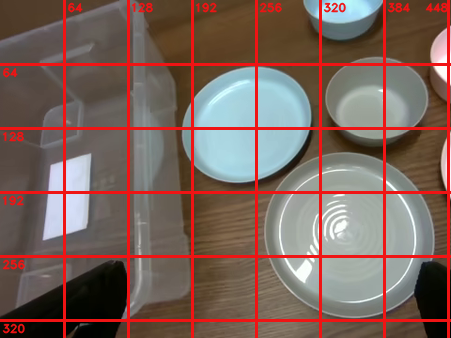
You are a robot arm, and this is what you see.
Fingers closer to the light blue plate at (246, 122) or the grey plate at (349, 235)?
grey plate

